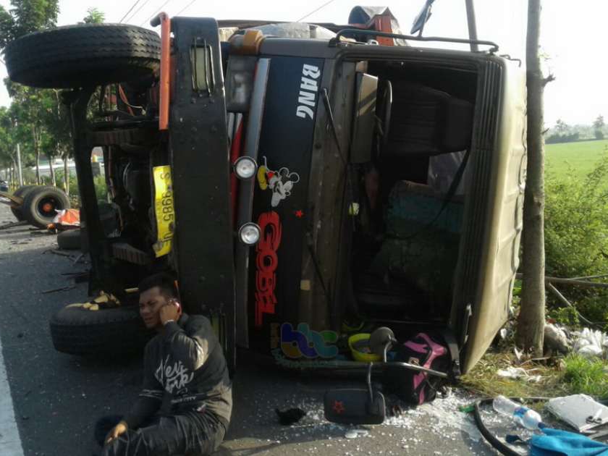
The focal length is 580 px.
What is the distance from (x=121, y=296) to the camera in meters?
4.89

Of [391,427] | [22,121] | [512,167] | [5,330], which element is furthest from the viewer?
[22,121]

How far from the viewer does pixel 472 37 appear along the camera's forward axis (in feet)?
28.3

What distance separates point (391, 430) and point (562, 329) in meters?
2.68

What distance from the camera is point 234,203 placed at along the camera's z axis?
4061 millimetres

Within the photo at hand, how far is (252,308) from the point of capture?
4264 mm

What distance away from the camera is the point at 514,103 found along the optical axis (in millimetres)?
4226

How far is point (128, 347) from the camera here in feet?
14.2

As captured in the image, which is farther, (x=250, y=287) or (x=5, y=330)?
(x=5, y=330)

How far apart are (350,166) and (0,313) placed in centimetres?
436

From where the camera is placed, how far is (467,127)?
14.4 ft

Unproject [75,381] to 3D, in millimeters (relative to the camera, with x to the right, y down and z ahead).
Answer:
(-1714, 1150, 4345)

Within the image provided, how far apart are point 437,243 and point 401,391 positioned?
1.51 metres

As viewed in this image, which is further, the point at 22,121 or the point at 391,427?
the point at 22,121

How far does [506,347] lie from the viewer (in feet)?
17.2

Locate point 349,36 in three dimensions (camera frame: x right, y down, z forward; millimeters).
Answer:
(465, -1932, 5826)

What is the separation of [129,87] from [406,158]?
9.32 ft

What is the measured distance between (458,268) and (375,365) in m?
0.95

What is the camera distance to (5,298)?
22.6 feet

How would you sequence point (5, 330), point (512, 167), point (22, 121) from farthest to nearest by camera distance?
point (22, 121) > point (5, 330) > point (512, 167)

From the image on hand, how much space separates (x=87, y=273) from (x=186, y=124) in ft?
15.8

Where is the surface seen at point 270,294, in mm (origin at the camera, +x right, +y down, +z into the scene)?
(-244, 481, 4193)
